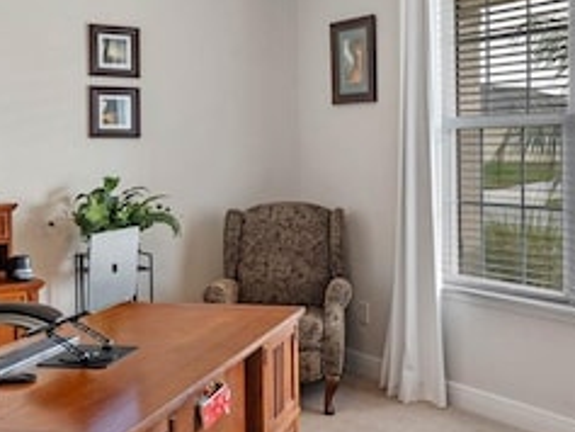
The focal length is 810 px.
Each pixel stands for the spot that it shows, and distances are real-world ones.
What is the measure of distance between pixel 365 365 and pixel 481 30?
2010 millimetres

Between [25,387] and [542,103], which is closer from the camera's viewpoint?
[25,387]

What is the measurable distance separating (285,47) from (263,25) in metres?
0.20

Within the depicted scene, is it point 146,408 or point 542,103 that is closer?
point 146,408

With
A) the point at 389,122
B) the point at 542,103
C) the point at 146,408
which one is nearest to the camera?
the point at 146,408

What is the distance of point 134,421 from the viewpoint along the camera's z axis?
1816 millimetres

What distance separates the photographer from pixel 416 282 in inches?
166

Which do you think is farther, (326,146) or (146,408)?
(326,146)

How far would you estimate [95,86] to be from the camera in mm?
4529

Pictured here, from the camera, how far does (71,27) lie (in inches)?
175

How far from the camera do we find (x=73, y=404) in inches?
76.2

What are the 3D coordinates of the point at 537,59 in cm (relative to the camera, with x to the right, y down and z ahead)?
(118, -74, 372)

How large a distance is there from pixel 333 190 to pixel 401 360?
1153 millimetres

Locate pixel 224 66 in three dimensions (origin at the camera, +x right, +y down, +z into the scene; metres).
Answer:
(-0.37, -0.91, 4.96)

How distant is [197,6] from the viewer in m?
4.83

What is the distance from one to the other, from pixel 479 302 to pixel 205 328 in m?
1.87

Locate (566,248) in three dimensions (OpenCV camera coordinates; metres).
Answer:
(1.27, 0.15, 3.62)

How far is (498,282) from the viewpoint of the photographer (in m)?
4.00

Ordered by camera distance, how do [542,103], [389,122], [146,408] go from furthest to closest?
1. [389,122]
2. [542,103]
3. [146,408]

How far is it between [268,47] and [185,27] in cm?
56

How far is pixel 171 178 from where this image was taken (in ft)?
15.8

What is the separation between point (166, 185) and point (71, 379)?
2739 mm

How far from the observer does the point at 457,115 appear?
4.17m
